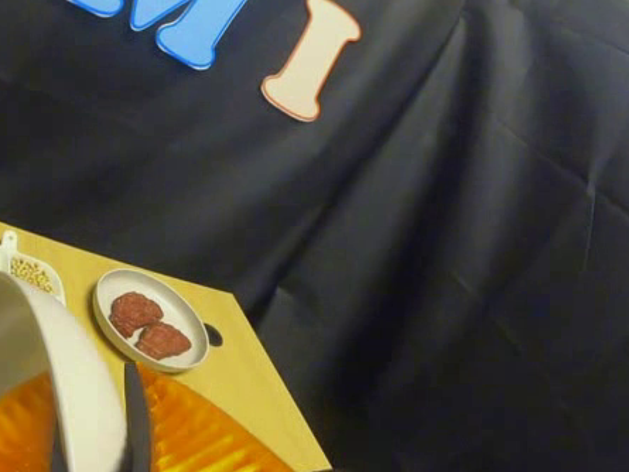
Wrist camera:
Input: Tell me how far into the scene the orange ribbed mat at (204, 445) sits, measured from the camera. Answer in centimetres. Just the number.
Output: 9.6
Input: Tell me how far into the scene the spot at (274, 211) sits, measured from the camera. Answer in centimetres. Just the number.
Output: 109.7
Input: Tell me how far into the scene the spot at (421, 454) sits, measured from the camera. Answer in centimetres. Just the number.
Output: 97.5
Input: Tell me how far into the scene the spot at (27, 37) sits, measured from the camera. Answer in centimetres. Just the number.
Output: 51.4
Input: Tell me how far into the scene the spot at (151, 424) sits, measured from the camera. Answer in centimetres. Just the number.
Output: 10.1
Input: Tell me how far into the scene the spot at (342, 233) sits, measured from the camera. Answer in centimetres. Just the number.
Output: 120.7
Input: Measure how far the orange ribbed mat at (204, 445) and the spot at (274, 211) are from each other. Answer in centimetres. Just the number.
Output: 101.1
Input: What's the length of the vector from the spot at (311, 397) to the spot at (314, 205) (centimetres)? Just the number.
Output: 55.9
